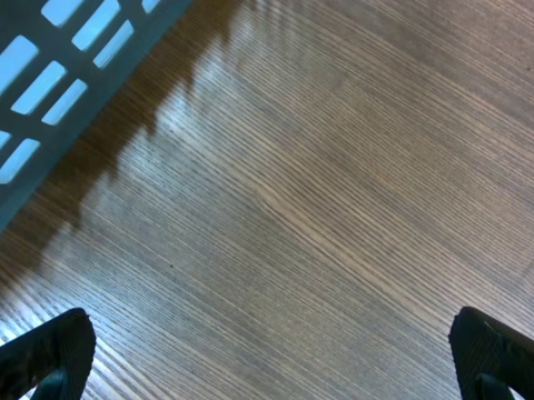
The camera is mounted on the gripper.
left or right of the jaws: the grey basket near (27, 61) Left.
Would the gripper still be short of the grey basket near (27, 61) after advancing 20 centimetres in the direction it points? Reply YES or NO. NO.
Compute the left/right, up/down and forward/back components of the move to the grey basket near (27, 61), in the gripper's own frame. Left by 9.4 centimetres / up by 6.0 centimetres / forward by 7.4 centimetres.
